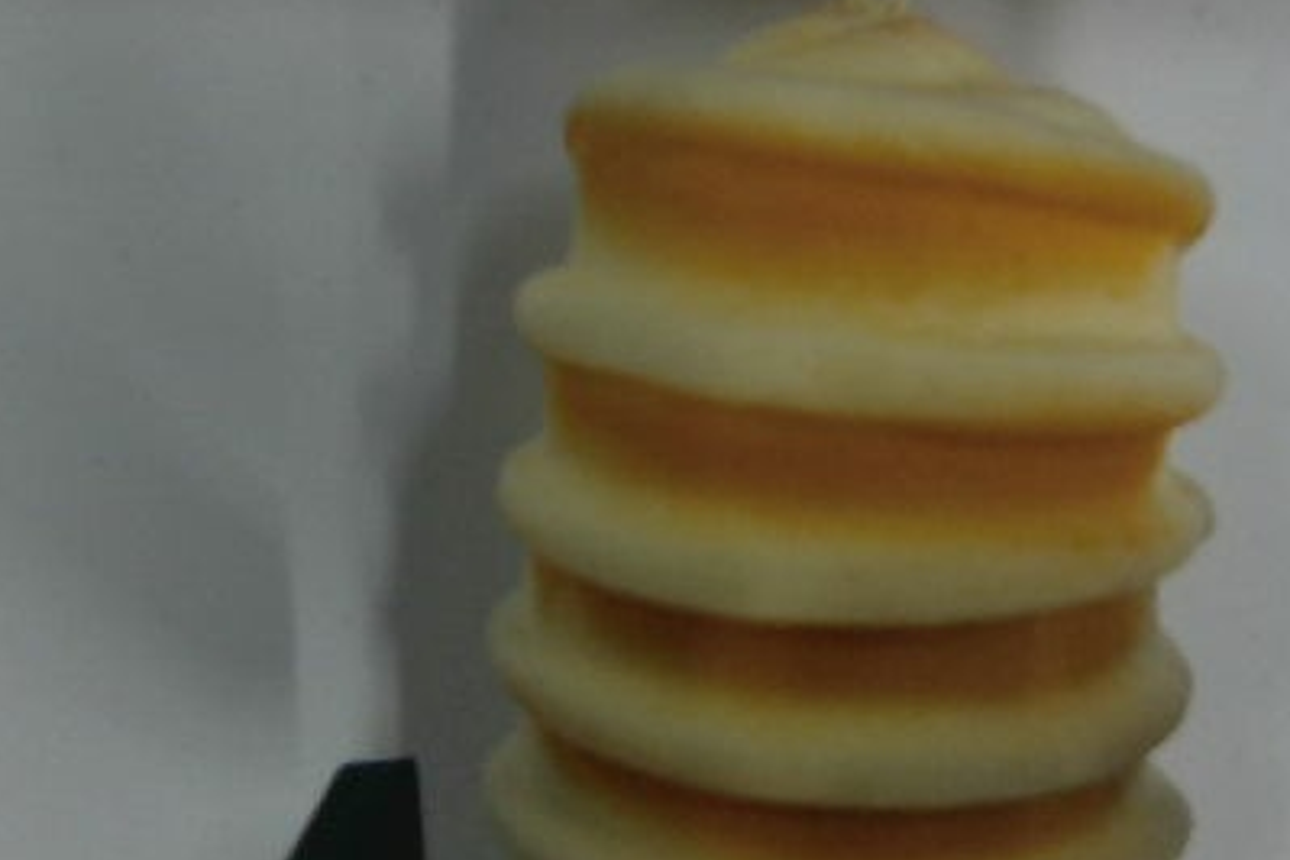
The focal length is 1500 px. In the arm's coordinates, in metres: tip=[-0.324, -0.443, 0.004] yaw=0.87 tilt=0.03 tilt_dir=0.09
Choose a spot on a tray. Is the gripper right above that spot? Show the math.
Tray: at (143, 166)
Spot straight below the gripper: (867, 787)
Error right in the image ≈ -0.074 m
Error up in the image ≈ 0.067 m
Image right, in the arm's axes = (cos(yaw), sin(yaw)) = (cos(0.87), sin(0.87)) = (0.645, 0.764)
Image up, in the arm's axes = (-sin(yaw), cos(yaw)) = (-0.764, 0.645)
Move = error right · image right + error up · image up = -0.074 · (0.645, 0.764) + 0.067 · (-0.764, 0.645) = (-0.099, -0.013) m
New position = tip + move = (-0.324, -0.443) + (-0.099, -0.013) = (-0.423, -0.456) m
Length of the move = √((-0.099)² + (-0.013)²) = 0.100 m
Lined up (within 0.02 m)? 0.100 ≥ 0.02, so no
